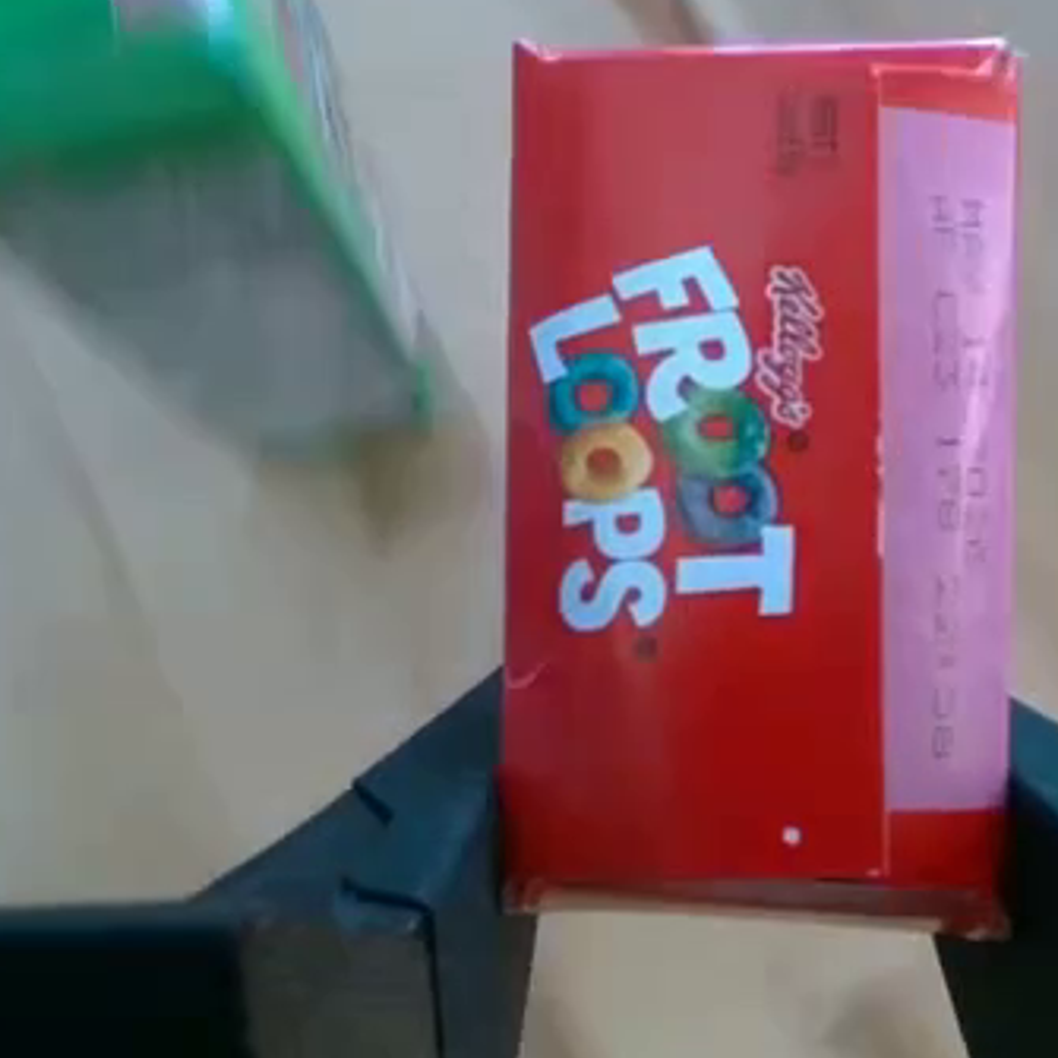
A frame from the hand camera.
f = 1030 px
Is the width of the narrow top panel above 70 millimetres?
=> No.
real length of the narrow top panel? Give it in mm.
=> 64
